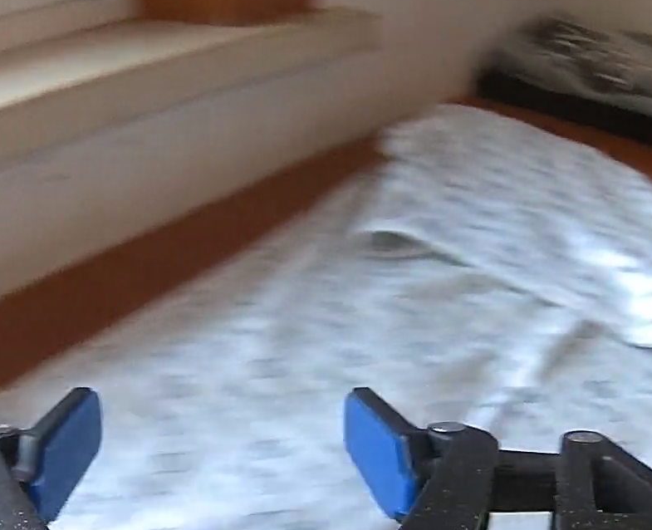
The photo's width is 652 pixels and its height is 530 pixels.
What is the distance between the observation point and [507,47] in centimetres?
65.3

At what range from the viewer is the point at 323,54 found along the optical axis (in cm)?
39.2

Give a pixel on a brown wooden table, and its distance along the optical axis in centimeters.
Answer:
(86, 312), 30.2 centimeters

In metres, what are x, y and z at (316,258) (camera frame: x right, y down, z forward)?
(-0.004, -0.003, 0.306)

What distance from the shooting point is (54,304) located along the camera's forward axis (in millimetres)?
306

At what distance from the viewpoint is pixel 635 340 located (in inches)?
10.34

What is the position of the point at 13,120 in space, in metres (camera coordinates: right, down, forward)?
(-0.134, -0.063, 0.243)

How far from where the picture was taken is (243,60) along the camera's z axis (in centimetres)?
34.0

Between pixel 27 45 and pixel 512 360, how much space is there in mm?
344

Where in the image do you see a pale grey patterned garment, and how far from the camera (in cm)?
(293, 346), 24.9 cm

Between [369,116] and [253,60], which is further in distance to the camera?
[369,116]

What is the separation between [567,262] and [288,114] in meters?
0.23

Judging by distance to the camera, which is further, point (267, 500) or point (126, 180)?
point (126, 180)

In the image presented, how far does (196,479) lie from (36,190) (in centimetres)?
19.2

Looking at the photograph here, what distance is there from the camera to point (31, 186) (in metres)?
0.30

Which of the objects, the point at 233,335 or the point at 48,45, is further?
the point at 48,45

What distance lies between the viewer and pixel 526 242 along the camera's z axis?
316mm

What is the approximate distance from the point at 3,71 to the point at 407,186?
0.23m

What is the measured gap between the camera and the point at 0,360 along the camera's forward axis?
0.26 metres
